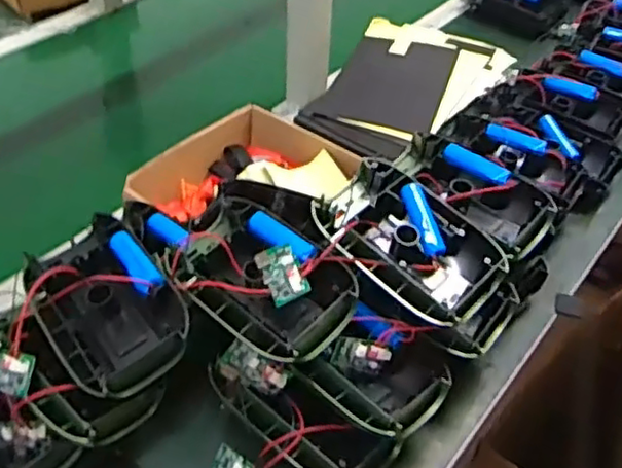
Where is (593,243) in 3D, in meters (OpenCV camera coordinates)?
(0.309, 0.009, 0.746)

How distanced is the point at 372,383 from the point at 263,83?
678mm

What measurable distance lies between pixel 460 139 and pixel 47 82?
2.261ft

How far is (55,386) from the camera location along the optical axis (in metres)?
0.511

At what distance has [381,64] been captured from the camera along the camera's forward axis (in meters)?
0.966

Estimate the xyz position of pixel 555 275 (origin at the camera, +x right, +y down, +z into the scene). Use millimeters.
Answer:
(255, 41, 715)

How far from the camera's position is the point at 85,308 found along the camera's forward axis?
560 mm

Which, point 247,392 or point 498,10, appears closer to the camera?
point 247,392

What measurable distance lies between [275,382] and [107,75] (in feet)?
2.547

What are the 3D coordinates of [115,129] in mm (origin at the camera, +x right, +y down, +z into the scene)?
(-341, -185, 1169)

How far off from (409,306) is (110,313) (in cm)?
24.4

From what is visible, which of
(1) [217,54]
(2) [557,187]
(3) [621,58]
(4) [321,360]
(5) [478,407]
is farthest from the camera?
(1) [217,54]

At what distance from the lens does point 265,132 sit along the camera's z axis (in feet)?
2.608

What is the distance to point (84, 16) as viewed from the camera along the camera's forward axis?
3.563 feet

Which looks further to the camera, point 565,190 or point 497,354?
point 565,190

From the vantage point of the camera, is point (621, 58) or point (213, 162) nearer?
point (213, 162)

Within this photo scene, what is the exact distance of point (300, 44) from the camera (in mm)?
849

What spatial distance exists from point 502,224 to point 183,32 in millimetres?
744

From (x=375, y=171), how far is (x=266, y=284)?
0.497 ft

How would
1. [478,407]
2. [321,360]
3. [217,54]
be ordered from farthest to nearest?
[217,54], [478,407], [321,360]

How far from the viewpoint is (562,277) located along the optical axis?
0.712m

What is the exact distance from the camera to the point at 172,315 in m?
0.544

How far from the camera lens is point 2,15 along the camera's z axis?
3.523 ft
